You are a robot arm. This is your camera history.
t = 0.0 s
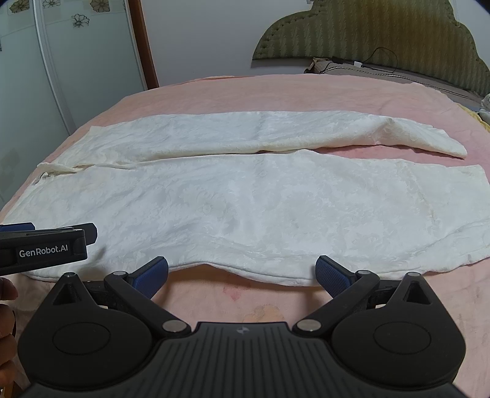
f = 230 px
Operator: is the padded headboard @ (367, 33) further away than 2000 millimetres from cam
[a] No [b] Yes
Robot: [a]
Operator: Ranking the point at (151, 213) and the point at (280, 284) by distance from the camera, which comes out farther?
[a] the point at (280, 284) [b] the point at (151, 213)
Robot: [b]
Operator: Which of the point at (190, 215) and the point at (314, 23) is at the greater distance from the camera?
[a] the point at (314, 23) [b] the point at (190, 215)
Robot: [a]
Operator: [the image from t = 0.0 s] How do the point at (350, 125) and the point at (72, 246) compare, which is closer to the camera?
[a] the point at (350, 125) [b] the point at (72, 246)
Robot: [b]
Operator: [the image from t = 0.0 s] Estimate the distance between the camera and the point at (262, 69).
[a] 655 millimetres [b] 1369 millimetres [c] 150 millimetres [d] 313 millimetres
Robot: [b]
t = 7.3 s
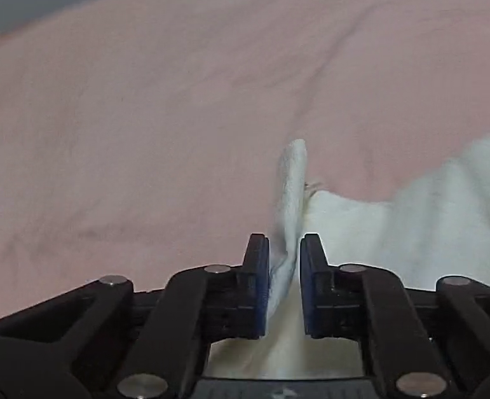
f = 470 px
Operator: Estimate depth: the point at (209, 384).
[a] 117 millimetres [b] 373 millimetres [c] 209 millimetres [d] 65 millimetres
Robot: [d]
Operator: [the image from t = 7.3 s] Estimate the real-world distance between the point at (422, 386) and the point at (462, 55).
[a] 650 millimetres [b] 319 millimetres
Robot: [b]
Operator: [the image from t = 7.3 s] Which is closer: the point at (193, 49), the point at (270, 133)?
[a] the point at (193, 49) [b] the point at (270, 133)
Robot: [b]
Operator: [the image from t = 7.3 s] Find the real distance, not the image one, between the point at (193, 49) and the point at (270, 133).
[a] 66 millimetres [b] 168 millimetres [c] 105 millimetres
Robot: [b]
